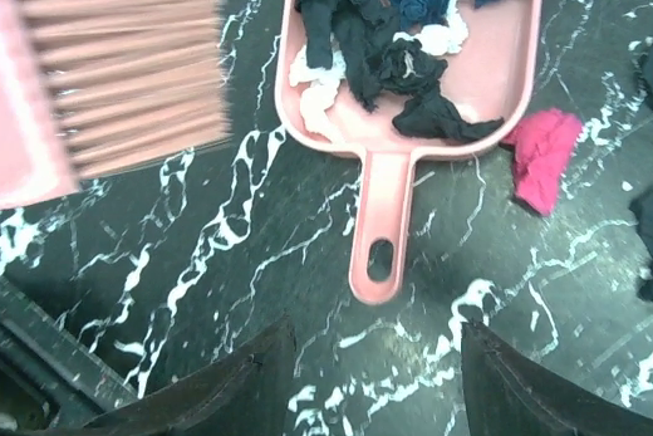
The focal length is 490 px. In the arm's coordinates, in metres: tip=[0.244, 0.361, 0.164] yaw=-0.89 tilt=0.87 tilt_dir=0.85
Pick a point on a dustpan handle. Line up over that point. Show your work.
Dustpan handle: pixel (387, 176)
Going straight down, the gripper lands at: (428, 296)
Error right in the image ≈ -0.017 m
Error up in the image ≈ 0.065 m
Image right, in the arm's axes = (cos(yaw), sin(yaw)) = (cos(-0.89), sin(-0.89)) = (0.629, -0.777)
Image up, in the arm's axes = (-sin(yaw), cos(yaw)) = (0.777, 0.629)
Move = error right × image right + error up × image up = -0.017 × (0.629, -0.777) + 0.065 × (0.777, 0.629) = (0.040, 0.054) m
Target = tip + move = (0.244, 0.361) + (0.040, 0.054) = (0.284, 0.415) m
Distance to move = √(0.040² + 0.054²) = 0.067 m
Lined up already (within 0.02 m)? 0.067 ≥ 0.02, so no
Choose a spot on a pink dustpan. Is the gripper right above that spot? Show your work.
Pink dustpan: pixel (487, 82)
Going straight down, the gripper lands at: (428, 296)
Error right in the image ≈ 0.035 m
Error up in the image ≈ 0.120 m
Image right, in the arm's axes = (cos(yaw), sin(yaw)) = (cos(-0.89), sin(-0.89)) = (0.629, -0.777)
Image up, in the arm's axes = (-sin(yaw), cos(yaw)) = (0.777, 0.629)
Move = error right × image right + error up × image up = 0.035 × (0.629, -0.777) + 0.120 × (0.777, 0.629) = (0.115, 0.048) m
Target = tip + move = (0.244, 0.361) + (0.115, 0.048) = (0.359, 0.409) m
Distance to move = √(0.115² + 0.048²) = 0.125 m
Lined up (within 0.02 m)? 0.125 ≥ 0.02, so no
